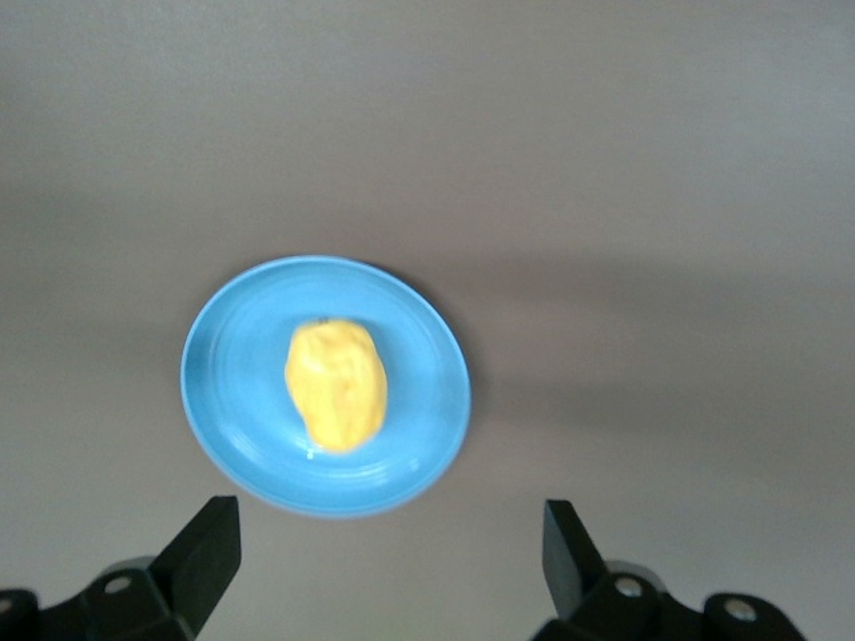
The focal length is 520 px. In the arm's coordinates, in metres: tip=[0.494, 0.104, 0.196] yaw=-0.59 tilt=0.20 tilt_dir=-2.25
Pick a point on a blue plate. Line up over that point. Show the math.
Blue plate: at (242, 413)
Going straight down, the gripper lands at: (415, 323)
Error right in the image: about -0.128 m
Error up in the image: about -0.070 m
Image right, in the arm's axes = (cos(yaw), sin(yaw)) = (cos(-0.59), sin(-0.59)) = (0.831, -0.556)
Image up, in the arm's axes = (-sin(yaw), cos(yaw)) = (0.556, 0.831)
Move = error right * image right + error up * image up = -0.128 * (0.831, -0.556) + (-0.070) * (0.556, 0.831) = (-0.145, 0.013) m
Goal = tip + move = (0.494, 0.104) + (-0.145, 0.013) = (0.349, 0.117) m
Distance to move = sqrt((-0.145)^2 + 0.013^2) = 0.146 m
Lined up to begin with (within 0.02 m)? 0.146 >= 0.02, so no
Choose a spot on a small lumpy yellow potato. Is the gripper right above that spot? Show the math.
Small lumpy yellow potato: at (334, 367)
Going straight down, the gripper lands at: (415, 323)
Error right in the image: about -0.048 m
Error up in the image: about -0.014 m
Image right, in the arm's axes = (cos(yaw), sin(yaw)) = (cos(-0.59), sin(-0.59)) = (0.831, -0.556)
Image up, in the arm's axes = (-sin(yaw), cos(yaw)) = (0.556, 0.831)
Move = error right * image right + error up * image up = -0.048 * (0.831, -0.556) + (-0.014) * (0.556, 0.831) = (-0.048, 0.015) m
Goal = tip + move = (0.494, 0.104) + (-0.048, 0.015) = (0.446, 0.119) m
Distance to move = sqrt((-0.048)^2 + 0.015^2) = 0.050 m
Lined up (within 0.02 m)? 0.050 >= 0.02, so no
